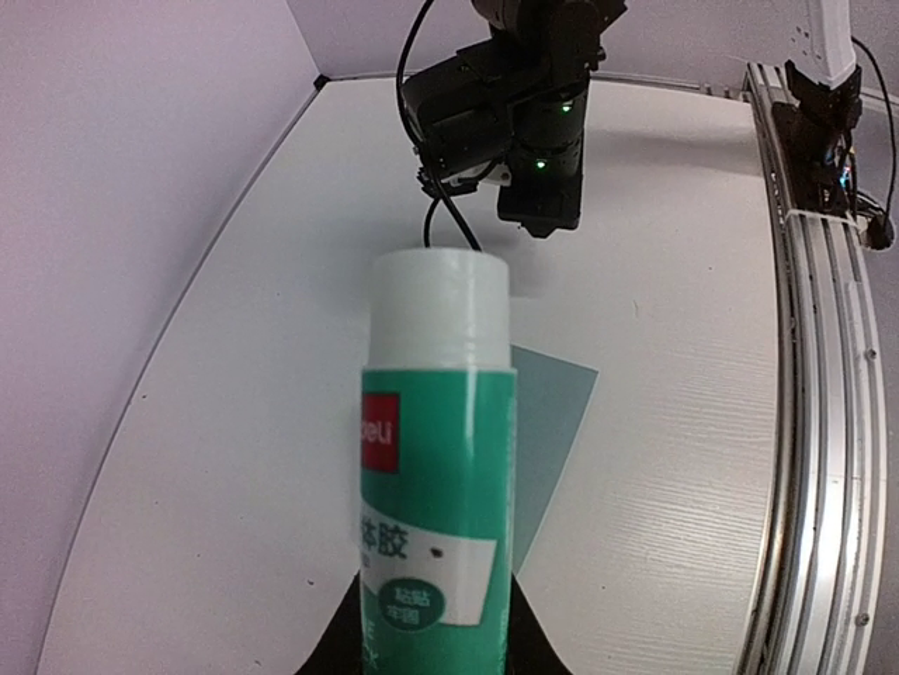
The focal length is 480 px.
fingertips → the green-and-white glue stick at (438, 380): 6.3 cm
